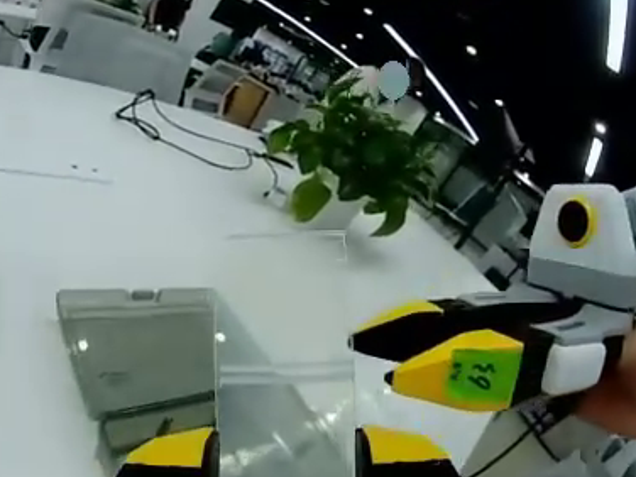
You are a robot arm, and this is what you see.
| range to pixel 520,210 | 5051 millimeters. |
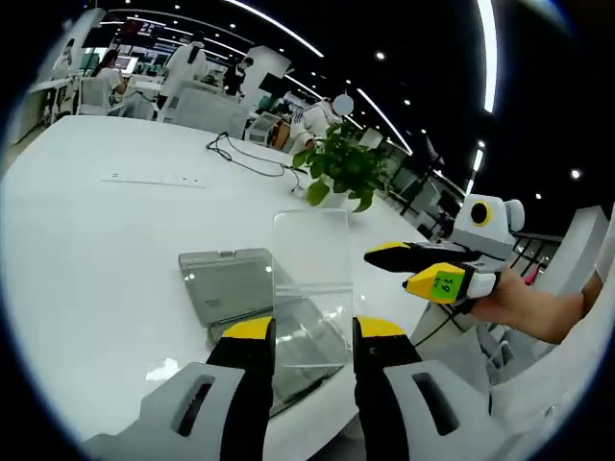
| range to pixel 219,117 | 923 millimeters. |
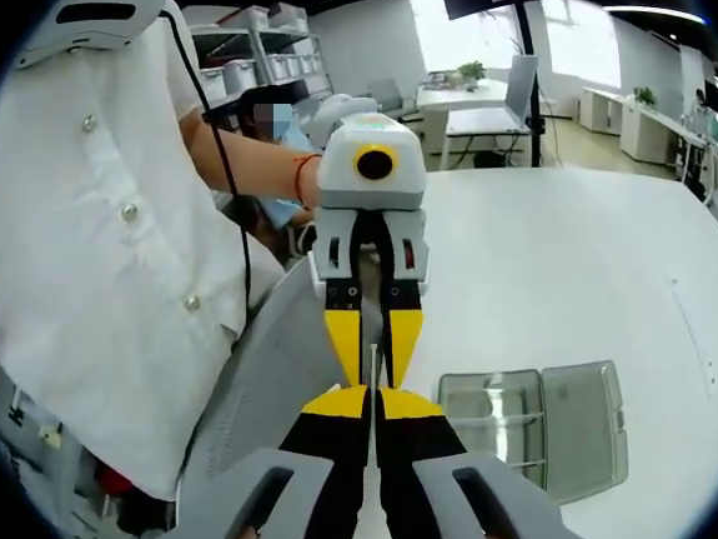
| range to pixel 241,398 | 225 millimeters. |
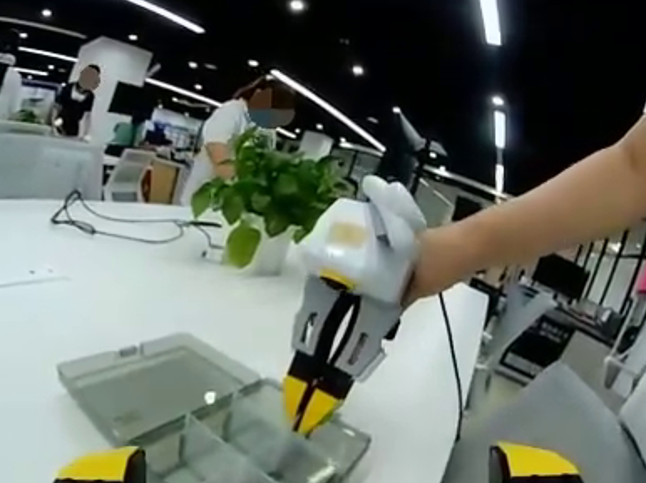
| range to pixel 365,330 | 259 millimeters. |
